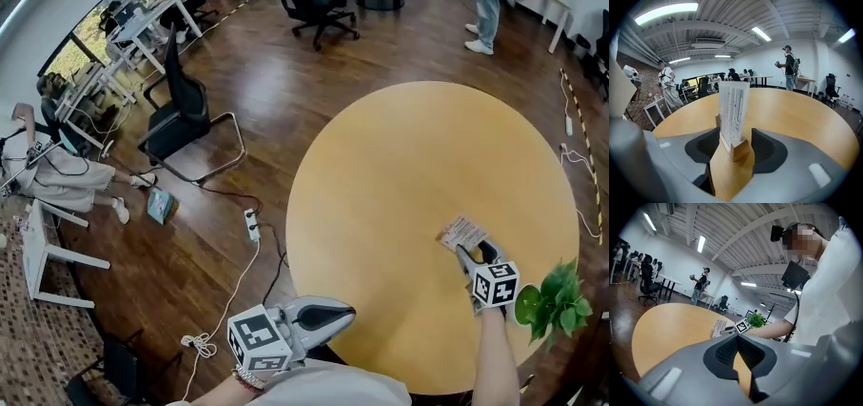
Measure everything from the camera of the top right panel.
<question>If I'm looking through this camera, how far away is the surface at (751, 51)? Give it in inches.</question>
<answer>128.8</answer>
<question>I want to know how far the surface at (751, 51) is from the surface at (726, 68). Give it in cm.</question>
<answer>265.2</answer>
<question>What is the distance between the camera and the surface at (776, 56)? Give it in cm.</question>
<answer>238.8</answer>
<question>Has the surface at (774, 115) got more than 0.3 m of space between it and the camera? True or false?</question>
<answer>false</answer>
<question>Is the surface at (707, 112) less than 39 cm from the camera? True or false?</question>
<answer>true</answer>
